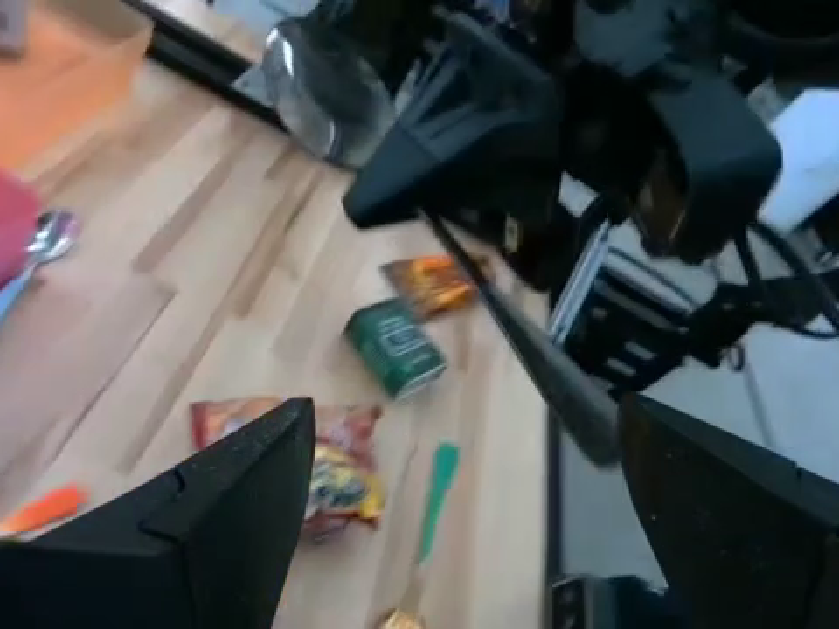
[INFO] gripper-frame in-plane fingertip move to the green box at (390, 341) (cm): left by 3 and down by 13
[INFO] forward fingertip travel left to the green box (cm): 36
